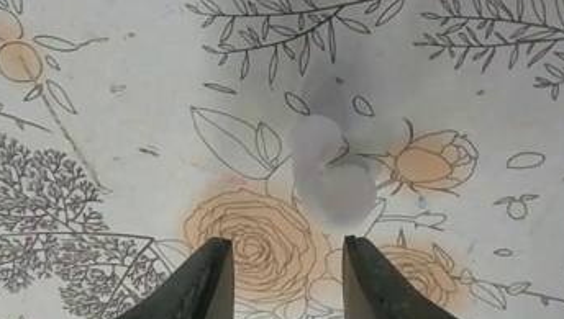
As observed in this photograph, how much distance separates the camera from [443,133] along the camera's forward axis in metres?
0.164

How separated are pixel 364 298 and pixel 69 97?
0.347ft

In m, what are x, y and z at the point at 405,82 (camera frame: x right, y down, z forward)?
(0.028, -0.017, 0.160)

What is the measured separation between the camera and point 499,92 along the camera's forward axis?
0.156 meters

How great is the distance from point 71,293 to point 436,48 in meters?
0.135

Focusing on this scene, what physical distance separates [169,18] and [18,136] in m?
0.059

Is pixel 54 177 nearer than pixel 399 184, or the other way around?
pixel 399 184

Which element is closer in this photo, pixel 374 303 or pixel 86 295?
pixel 374 303

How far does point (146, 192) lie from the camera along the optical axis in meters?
0.192

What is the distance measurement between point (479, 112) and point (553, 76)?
17 millimetres

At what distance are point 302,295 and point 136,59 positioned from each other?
0.262 feet

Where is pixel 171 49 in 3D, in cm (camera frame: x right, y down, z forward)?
(-2.6, -2.6, 16.8)

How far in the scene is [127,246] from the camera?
20.4 centimetres

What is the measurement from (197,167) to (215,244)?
1.94 inches

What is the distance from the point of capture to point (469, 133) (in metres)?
0.163

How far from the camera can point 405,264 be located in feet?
0.612

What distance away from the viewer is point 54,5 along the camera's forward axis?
0.551 ft

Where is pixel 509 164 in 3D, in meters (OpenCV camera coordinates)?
(0.053, 0.001, 0.165)

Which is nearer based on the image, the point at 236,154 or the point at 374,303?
the point at 374,303

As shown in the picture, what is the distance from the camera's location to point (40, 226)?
0.207 m

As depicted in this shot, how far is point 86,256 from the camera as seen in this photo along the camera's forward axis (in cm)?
20.9

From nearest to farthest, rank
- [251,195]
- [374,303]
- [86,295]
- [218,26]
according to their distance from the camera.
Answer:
[374,303]
[218,26]
[251,195]
[86,295]

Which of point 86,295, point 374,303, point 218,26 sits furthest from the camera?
point 86,295
